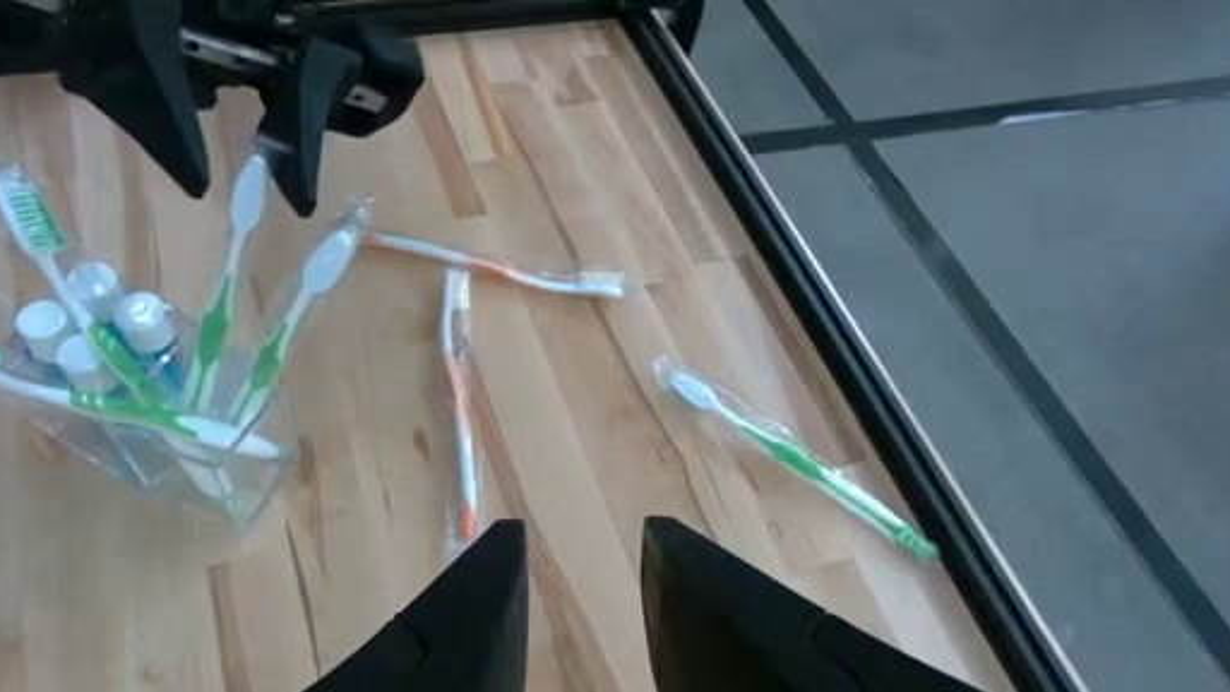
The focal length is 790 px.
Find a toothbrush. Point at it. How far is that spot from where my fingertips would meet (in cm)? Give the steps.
Where the fingertips would meet: at (599, 562), depth ≈ 10.9 cm
Toothbrush: at (750, 424), depth ≈ 48.2 cm
Ahead = object depth − fingertip depth = 48.2 − 10.9 = 37.3 cm
Right of the fingertips ≈ 12.9 cm
Down from the fingertips ≈ -2.1 cm
Distance = √(ahead² + right² + down²) = √(37.3² + 12.9² + (-2.1)²) = 39.5 cm
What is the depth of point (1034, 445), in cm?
157.7
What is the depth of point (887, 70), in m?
2.13
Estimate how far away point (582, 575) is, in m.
0.43
